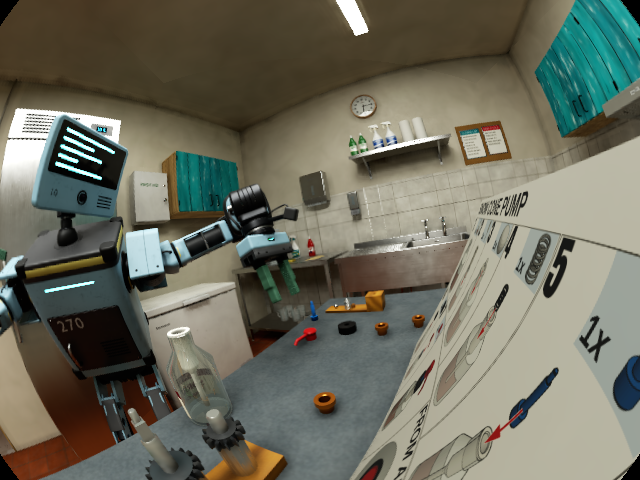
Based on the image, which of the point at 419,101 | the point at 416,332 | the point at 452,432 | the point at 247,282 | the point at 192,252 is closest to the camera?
the point at 452,432

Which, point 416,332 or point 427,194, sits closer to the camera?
point 416,332

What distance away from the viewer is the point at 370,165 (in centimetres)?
233.9

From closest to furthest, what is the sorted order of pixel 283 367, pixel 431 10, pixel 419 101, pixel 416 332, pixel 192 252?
1. pixel 283 367
2. pixel 416 332
3. pixel 192 252
4. pixel 431 10
5. pixel 419 101

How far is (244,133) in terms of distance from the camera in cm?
302.2

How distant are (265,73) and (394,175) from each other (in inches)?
67.40

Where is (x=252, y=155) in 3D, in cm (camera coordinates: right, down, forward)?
(-93.7, -117.3, 298.5)

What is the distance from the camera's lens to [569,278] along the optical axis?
42 mm

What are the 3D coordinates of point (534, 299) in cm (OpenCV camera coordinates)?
(8.6, 2.4, 6.2)

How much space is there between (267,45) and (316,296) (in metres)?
2.74

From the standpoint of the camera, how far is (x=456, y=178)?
1.98 metres

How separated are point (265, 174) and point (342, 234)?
4.288 feet

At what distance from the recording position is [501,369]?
0.205 ft

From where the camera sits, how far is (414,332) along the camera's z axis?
1.538ft

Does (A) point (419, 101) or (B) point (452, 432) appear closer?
(B) point (452, 432)

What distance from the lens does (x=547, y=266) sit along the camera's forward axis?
2.37 inches

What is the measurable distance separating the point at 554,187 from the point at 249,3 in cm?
198.9

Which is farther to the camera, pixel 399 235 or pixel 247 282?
pixel 247 282

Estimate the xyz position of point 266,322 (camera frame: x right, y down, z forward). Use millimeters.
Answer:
(-641, 989, 2612)

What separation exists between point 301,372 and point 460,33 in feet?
9.32

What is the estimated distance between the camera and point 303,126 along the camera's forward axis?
8.597 ft

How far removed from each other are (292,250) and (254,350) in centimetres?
224.7

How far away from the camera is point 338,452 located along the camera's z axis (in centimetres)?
19.2
